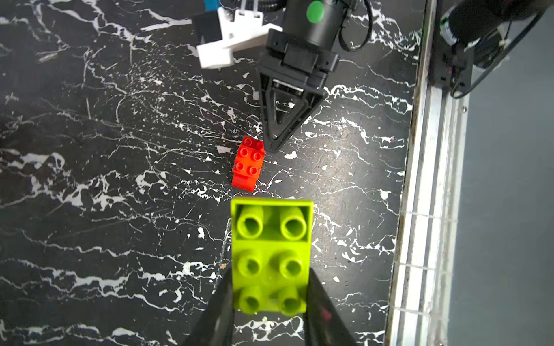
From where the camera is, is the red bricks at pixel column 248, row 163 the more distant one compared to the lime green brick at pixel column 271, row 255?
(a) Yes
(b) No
a

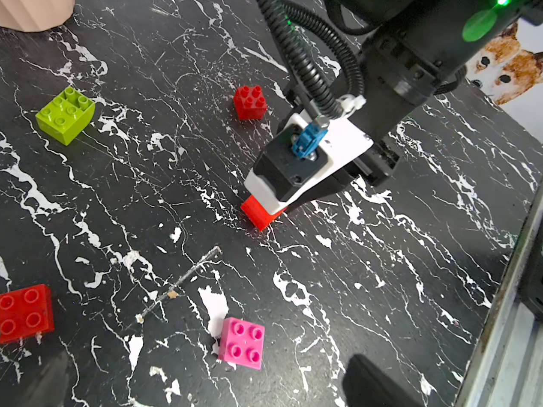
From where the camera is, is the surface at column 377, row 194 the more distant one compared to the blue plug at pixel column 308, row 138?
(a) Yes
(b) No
a

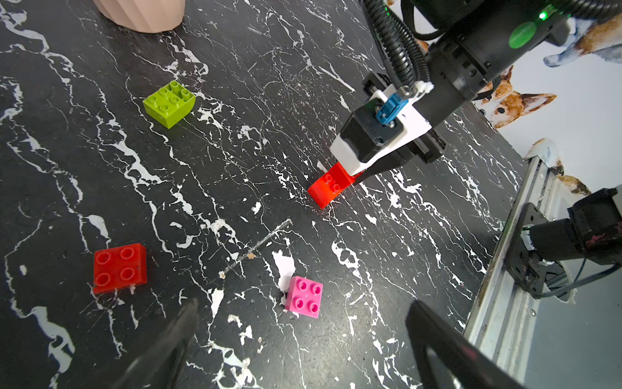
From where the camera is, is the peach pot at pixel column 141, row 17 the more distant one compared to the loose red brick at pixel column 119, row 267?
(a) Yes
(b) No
a

